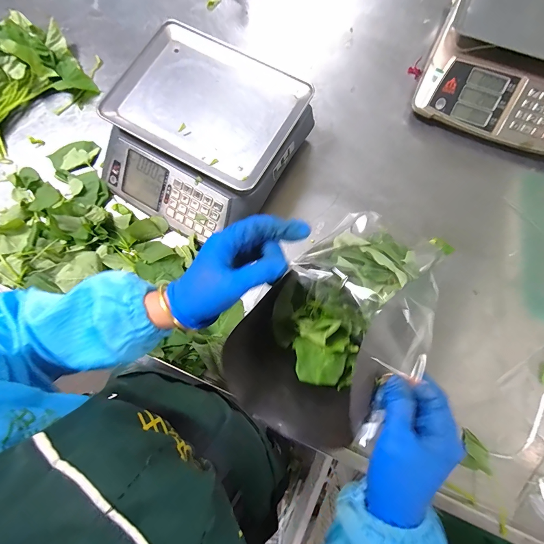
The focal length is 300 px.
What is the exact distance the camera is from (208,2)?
70.4 centimetres

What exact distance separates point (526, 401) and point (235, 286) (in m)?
0.607

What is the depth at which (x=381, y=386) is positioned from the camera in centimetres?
27.4

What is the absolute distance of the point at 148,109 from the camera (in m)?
0.549

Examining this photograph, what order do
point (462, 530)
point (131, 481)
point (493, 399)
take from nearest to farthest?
point (131, 481)
point (493, 399)
point (462, 530)

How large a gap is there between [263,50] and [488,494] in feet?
3.238

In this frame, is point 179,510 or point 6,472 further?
point 179,510

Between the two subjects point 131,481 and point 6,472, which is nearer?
point 6,472

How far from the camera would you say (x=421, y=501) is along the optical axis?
24.3 centimetres

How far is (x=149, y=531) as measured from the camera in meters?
0.182

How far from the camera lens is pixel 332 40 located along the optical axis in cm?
67.9

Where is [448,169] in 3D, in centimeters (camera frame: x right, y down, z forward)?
(36.7, -21.2, 62.2)

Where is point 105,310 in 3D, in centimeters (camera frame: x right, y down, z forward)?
(-15.8, 3.6, 28.3)

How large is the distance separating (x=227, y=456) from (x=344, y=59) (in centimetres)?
79.1

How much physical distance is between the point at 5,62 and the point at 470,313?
1.071 metres

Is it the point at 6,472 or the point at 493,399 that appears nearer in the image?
the point at 6,472

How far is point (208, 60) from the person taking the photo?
1.861 ft

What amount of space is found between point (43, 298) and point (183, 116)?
0.390 m

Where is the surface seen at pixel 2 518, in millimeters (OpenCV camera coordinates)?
(-133, 122, 148)

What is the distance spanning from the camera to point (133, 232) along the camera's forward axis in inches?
22.86

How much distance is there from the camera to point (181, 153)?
529mm

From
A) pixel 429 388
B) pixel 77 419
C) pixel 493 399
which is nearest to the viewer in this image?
pixel 77 419

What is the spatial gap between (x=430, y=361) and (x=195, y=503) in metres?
0.490
